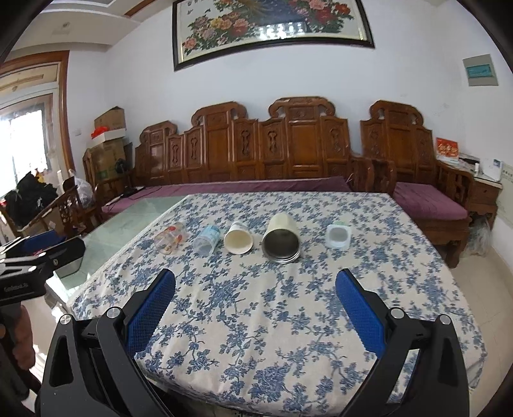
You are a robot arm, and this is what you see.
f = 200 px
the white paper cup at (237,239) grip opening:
72 mm
